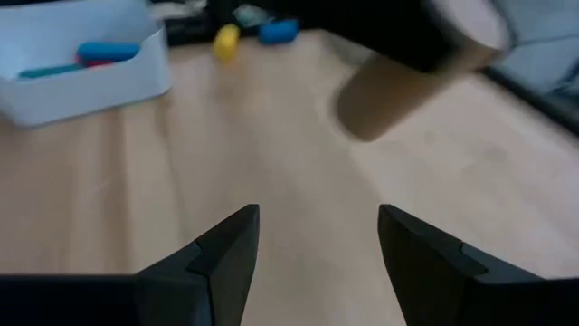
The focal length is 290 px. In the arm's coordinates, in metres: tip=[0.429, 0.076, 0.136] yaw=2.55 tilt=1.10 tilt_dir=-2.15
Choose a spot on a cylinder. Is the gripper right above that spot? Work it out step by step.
Cylinder: at (407, 86)
Spot straight below the gripper: (309, 323)
Offset right in the image: about 0.030 m
Offset up in the image: about 0.030 m
Image right, in the arm's axes = (cos(yaw), sin(yaw)) = (cos(2.55), sin(2.55)) = (-0.830, 0.558)
Image up, in the arm's axes = (-sin(yaw), cos(yaw)) = (-0.558, -0.830)
Move = offset right * image right + offset up * image up = 0.030 * (-0.830, 0.558) + 0.030 * (-0.558, -0.830) = (-0.042, -0.008) m
New position = tip + move = (0.429, 0.076) + (-0.042, -0.008) = (0.387, 0.068) m
Length of the move = sqrt((-0.042)^2 + (-0.008)^2) = 0.043 m
Lined up (within 0.02 m)? 0.043 >= 0.02, so no
